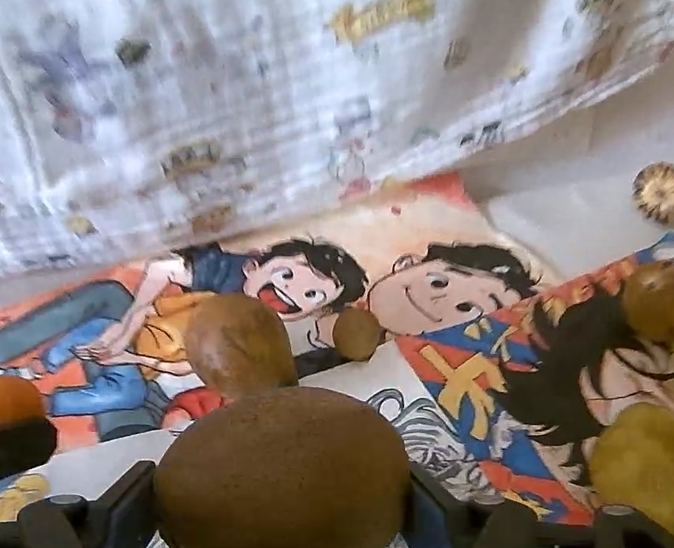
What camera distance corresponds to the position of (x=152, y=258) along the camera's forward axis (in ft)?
1.293

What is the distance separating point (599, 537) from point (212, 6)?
0.979 ft

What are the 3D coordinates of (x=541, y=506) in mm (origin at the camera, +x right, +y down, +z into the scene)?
(94, 101, 240)

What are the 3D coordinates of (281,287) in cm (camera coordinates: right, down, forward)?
(-3.6, 0.8, 37.9)

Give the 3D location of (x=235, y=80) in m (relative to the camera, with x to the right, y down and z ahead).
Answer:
(-0.055, -0.109, 0.316)

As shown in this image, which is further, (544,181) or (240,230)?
(544,181)

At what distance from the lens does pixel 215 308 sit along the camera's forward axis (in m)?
0.288

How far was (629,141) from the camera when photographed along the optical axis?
0.484 metres

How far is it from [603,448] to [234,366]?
6.80 inches

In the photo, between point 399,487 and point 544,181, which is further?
point 544,181

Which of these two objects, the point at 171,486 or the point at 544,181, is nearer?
the point at 171,486

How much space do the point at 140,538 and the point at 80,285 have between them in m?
0.310

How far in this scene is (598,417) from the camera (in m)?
0.281

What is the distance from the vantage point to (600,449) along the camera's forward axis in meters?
0.228

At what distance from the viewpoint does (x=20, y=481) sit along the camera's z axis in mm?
248

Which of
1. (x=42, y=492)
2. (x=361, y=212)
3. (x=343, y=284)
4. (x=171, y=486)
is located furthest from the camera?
(x=361, y=212)

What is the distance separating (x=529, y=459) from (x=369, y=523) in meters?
0.177

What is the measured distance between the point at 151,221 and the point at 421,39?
19.7 cm

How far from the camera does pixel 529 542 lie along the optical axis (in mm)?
79

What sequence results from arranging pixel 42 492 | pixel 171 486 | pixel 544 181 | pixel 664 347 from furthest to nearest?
1. pixel 544 181
2. pixel 664 347
3. pixel 42 492
4. pixel 171 486

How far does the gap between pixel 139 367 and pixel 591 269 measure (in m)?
0.303

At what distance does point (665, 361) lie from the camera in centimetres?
30.9

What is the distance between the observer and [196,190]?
0.343 metres
